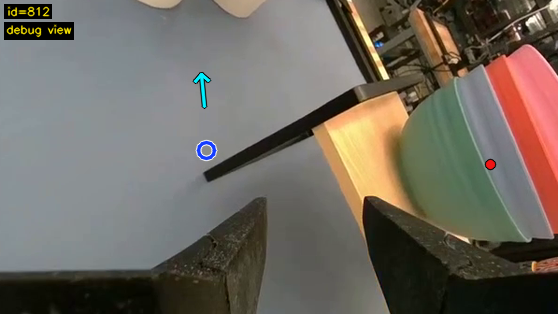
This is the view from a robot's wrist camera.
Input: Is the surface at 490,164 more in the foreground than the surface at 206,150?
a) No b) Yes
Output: b
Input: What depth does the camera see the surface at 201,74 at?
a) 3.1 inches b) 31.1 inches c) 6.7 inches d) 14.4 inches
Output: d
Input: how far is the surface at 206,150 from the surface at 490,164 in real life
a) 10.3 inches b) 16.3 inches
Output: a
